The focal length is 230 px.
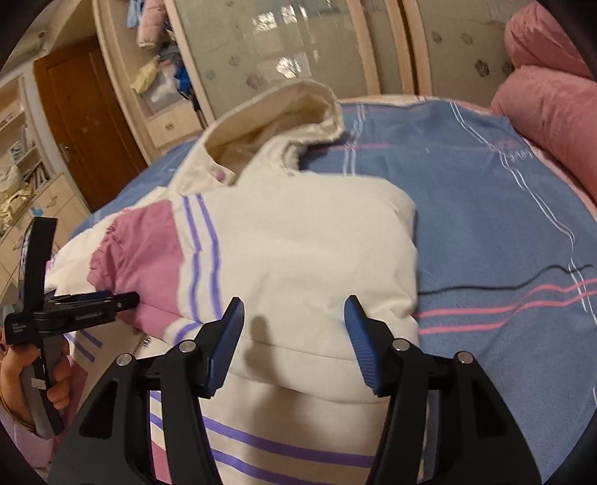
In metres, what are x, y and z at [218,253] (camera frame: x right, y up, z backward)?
(-0.069, -0.008, -0.197)

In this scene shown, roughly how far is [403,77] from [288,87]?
0.692m

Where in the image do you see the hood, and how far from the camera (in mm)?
[276, 119], 397 mm

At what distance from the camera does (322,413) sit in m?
0.100

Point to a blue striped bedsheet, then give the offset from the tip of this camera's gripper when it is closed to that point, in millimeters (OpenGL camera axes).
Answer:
(485, 223), offset (214, 60, -65)

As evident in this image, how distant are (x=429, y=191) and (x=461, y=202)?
0.046m

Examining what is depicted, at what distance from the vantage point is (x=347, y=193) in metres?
0.196

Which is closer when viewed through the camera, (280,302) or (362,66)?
(280,302)

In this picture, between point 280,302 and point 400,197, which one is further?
point 400,197

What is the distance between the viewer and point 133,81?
2.835ft

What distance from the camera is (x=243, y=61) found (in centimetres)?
74.3

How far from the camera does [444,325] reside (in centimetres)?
14.1

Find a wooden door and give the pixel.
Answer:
(86,123)

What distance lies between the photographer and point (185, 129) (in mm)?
1082

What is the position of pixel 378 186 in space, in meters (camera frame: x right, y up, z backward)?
(0.080, 0.055, -0.204)

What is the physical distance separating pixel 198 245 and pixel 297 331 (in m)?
0.139

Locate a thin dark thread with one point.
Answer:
[497,288]

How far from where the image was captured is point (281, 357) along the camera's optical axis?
124mm

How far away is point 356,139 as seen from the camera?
43.8 cm

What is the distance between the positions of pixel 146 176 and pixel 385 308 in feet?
2.665

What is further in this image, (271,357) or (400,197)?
(400,197)
